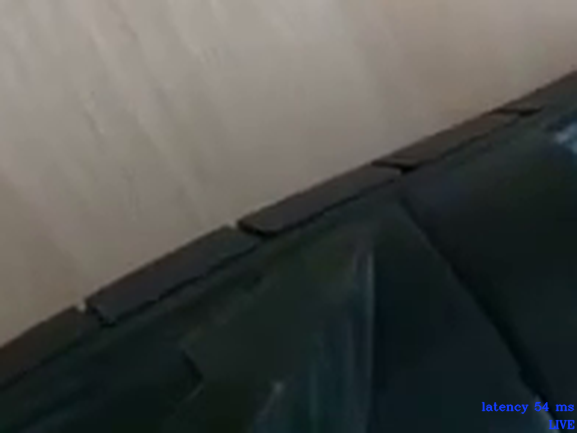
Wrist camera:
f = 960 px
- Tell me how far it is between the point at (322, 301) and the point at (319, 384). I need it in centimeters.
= 0.7
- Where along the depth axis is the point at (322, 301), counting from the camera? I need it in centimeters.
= 8.4
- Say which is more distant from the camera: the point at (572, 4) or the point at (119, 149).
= point at (572, 4)
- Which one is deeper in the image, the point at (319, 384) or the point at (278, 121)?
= point at (278, 121)
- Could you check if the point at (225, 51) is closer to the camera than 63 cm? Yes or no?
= yes
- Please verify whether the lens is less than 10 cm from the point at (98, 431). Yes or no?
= yes
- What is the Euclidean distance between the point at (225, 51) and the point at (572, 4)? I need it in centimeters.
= 14.1
